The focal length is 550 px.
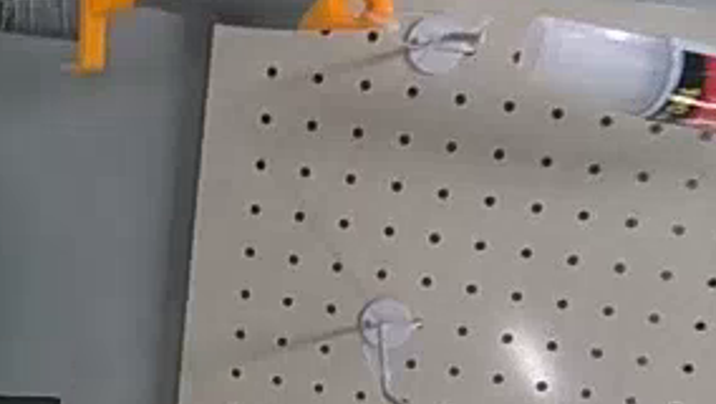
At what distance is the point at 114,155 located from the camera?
36.5 centimetres

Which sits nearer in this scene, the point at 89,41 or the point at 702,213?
the point at 89,41

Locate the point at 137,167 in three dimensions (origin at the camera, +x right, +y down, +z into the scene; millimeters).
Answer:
(-152, -23, 366)

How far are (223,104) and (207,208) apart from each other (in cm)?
6.7

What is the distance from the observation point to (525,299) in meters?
0.35

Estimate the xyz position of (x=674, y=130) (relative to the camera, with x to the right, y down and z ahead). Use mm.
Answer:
(187, -43, 335)

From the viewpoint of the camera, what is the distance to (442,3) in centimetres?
32.4

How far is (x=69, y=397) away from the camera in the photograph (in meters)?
0.41

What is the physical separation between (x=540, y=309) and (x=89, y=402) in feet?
1.12

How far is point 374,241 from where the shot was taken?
350mm

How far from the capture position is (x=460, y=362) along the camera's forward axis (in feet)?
1.19

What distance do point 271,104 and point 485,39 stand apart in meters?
0.13

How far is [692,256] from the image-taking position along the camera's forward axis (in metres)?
0.35

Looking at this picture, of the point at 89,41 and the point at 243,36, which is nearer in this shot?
the point at 89,41

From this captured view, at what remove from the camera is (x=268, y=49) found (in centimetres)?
33.1

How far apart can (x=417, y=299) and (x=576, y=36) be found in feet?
0.61

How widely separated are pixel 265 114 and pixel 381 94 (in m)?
0.07

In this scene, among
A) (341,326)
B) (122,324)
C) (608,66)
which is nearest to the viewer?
(608,66)

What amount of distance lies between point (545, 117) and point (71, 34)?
0.26 metres

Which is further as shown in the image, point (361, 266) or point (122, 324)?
point (122, 324)

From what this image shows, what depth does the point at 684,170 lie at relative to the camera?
339mm

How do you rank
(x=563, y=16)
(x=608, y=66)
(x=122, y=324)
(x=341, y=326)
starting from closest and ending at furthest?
1. (x=608, y=66)
2. (x=563, y=16)
3. (x=341, y=326)
4. (x=122, y=324)

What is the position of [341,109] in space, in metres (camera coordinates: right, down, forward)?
(-0.011, -0.056, 0.336)
